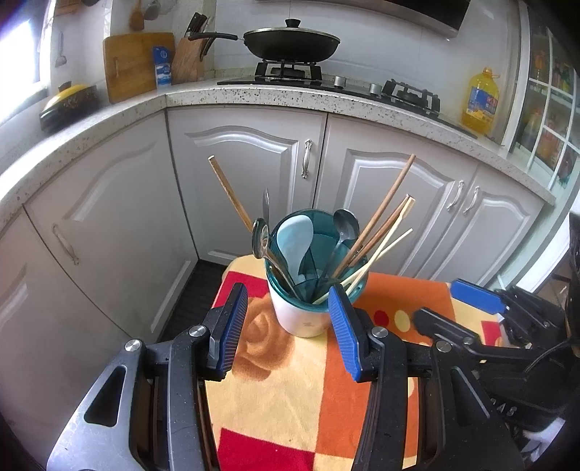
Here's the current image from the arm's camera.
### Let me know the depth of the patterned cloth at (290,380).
Measured from the camera, the patterned cloth at (290,380) is 254 mm away.

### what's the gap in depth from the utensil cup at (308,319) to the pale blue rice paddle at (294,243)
Measured from the camera, the pale blue rice paddle at (294,243) sits behind the utensil cup at (308,319) by 44 mm.

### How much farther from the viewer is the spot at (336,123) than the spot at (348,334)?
The spot at (336,123) is more remote from the camera than the spot at (348,334) by 389 mm.

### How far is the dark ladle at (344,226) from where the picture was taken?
The dark ladle at (344,226) has a depth from the camera of 268 mm.

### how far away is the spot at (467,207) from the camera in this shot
The spot at (467,207) has a depth from the camera of 519 mm.

